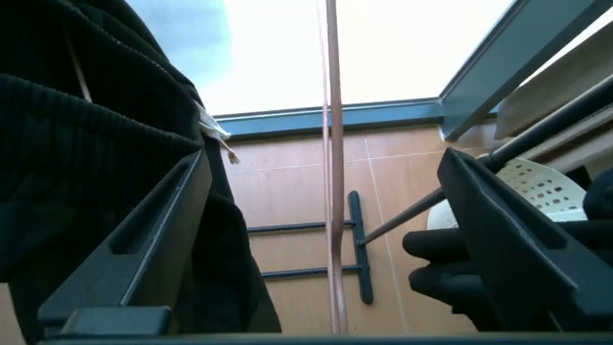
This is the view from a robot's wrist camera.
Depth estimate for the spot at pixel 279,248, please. 1.15m
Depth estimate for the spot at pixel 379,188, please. 1.25m
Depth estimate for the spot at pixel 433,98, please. 1.38m
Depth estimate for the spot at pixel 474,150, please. 1.33m
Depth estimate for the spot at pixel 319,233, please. 1.18m
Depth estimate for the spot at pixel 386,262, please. 1.14m
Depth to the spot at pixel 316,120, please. 1.33m
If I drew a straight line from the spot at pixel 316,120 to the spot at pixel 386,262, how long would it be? 0.63m
